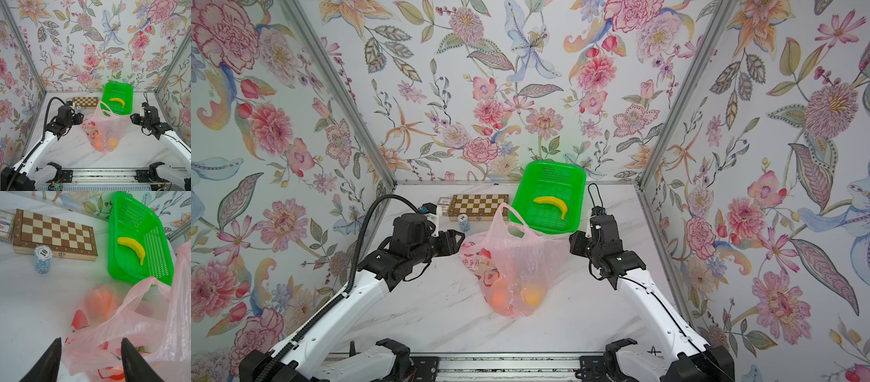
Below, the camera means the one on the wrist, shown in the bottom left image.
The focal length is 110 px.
Prompt: is the chessboard at 56,232 left of the jaws
True or false?
Response: true

Prompt: Can you tell how far the chessboard at 56,232 is from the camera? Answer in cm. Number only.
Response: 32.9

